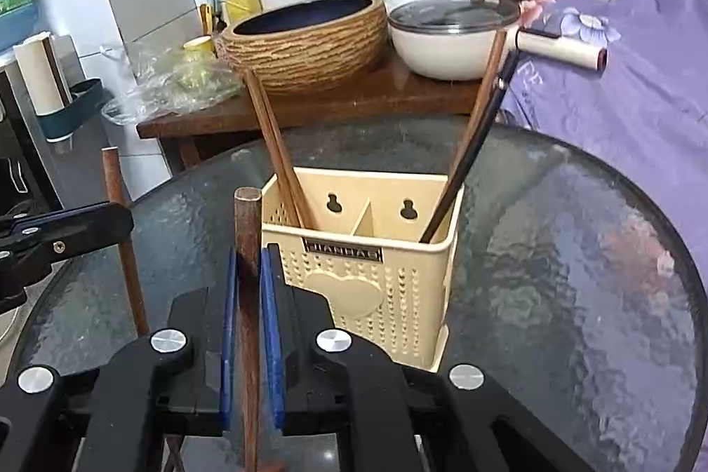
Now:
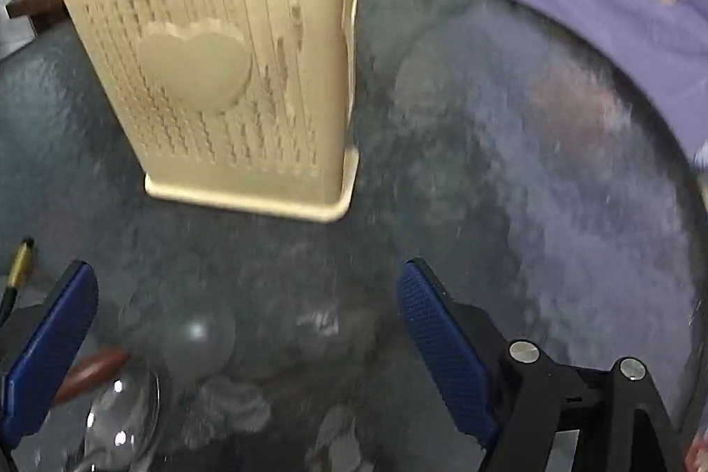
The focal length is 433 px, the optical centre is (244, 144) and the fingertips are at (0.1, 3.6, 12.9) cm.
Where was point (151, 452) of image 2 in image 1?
out of view
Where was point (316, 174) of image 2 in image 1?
[417, 355]
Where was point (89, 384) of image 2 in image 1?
out of view
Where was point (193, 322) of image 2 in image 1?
[326, 450]
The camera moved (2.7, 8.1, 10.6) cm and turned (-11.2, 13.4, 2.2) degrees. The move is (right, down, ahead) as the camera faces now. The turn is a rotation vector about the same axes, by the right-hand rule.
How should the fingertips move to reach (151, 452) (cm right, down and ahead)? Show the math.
Same point in image 1: out of view, so can't triangulate
Estimated depth ≈ 15.5 cm
Right of the camera ≈ -4.2 cm
Down from the camera ≈ 13.9 cm
Offset = (right, down, depth) - fingertips = (-4.2, 13.9, 15.5) - (0.1, 3.6, 12.9) = (-4.3, 10.3, 2.6) cm
Is that point where the fingertips would close? no
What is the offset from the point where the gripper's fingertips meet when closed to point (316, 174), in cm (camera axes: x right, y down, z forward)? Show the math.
Same point in image 1: (417, 355)
Lens distortion: too large to triangulate
Estimated depth ≈ 22.3 cm
Right of the camera = (x - centre x) × depth / focal length = (316 - 244) × 22.3 / 433 = 3.7 cm
Down from the camera = (y - centre y) × depth / focal length = (174 - 144) × 22.3 / 433 = 1.5 cm
Offset = (right, down, depth) - fingertips = (3.7, 1.5, 22.3) - (0.1, 3.6, 12.9) = (3.6, -2.1, 9.4) cm
Is that point where the fingertips would close? no
